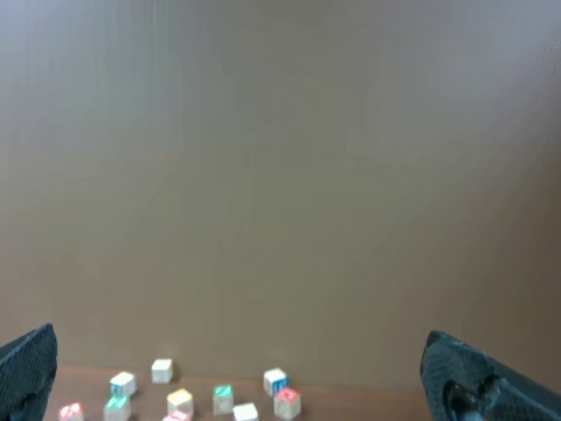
Input: What's the distance from my viewpoint to point column 122, row 16? In cm, please.
Output: 60.5
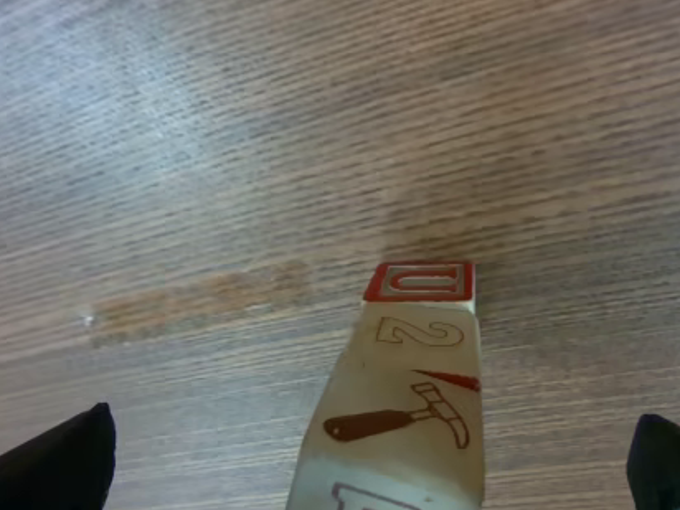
Input: What's the distance from my viewpoint to point column 540, row 291? In cm, please.
Output: 16.1
